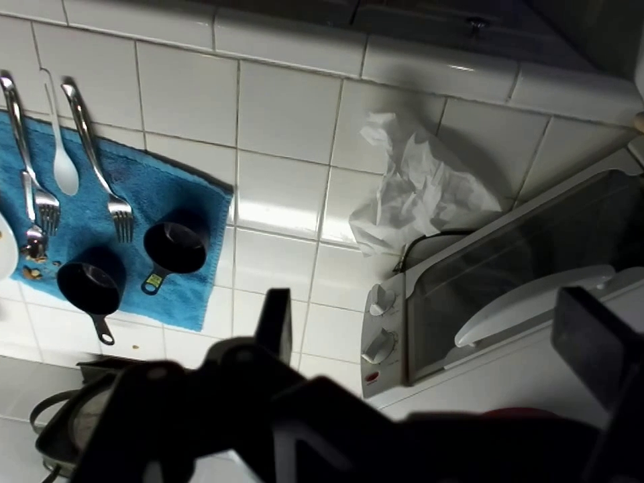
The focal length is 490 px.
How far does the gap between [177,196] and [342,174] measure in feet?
0.690

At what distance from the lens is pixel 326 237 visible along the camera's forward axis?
63.6 centimetres

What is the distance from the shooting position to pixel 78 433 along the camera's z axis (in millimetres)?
727

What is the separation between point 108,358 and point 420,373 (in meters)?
0.581

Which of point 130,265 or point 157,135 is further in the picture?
point 130,265

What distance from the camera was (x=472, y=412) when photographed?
0.494 meters

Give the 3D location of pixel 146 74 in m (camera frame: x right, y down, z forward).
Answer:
(-0.189, -0.180, 0.535)

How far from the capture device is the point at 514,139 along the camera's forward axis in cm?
52.9

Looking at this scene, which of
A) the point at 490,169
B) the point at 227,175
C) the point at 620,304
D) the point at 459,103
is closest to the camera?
the point at 620,304

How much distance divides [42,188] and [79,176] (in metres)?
0.058

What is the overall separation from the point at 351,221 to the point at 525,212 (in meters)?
0.201

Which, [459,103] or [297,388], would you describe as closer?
[297,388]

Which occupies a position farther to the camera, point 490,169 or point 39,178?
point 39,178

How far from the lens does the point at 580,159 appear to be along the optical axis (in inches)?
21.00

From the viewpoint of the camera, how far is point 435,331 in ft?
1.697

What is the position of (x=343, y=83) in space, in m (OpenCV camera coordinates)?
(0.023, -0.165, 0.514)

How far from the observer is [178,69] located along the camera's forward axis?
527 millimetres

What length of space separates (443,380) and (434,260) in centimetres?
17.5

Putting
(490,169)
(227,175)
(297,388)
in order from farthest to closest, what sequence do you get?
(227,175)
(490,169)
(297,388)

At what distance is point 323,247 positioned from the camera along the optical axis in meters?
0.645

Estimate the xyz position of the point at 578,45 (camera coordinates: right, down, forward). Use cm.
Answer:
(27.8, -21.2, 53.0)

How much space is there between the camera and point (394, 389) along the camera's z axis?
0.491 m

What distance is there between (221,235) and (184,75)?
0.208 metres
